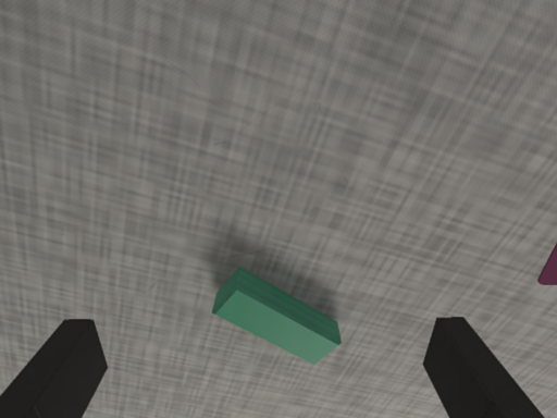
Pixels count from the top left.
Looking at this photo, what's the depth of point (x=40, y=187)? I need it in meters. Just the number.
0.129
please estimate depth for the block @ (x=276, y=317)
I need it in meters. Just the number.
0.142
For this photo, is point (x=344, y=414) or point (x=212, y=63) closer to the camera?
point (x=212, y=63)
How far is point (x=281, y=375) from where the picture was taken? I need it in meters. Just the number.
0.186
How far off is point (x=254, y=412) from whoever took this picture? I need it in meters. Just the number.
0.204
How far from the camera would you say point (x=132, y=395) is? I need it in meters. Just the number.
0.197
